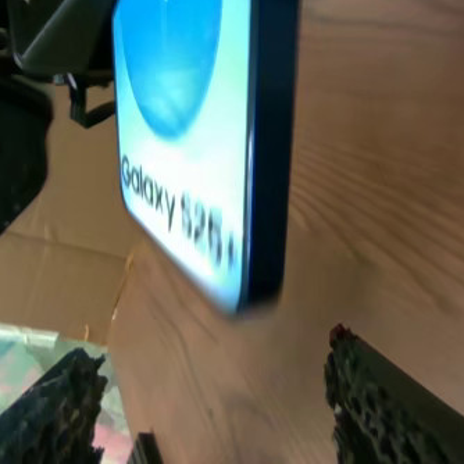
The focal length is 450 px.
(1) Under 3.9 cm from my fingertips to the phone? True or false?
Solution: False.
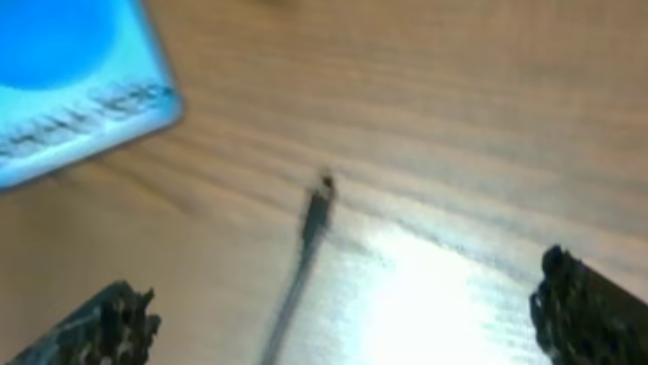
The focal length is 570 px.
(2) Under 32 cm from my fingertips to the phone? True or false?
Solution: True.
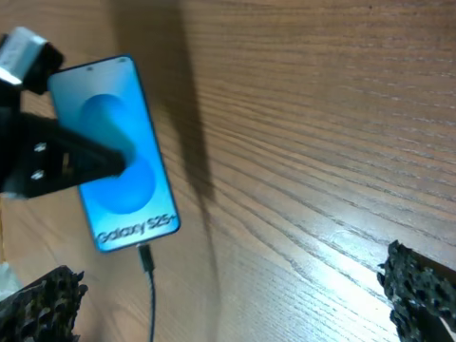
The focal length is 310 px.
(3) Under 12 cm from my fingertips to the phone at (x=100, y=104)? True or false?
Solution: False.
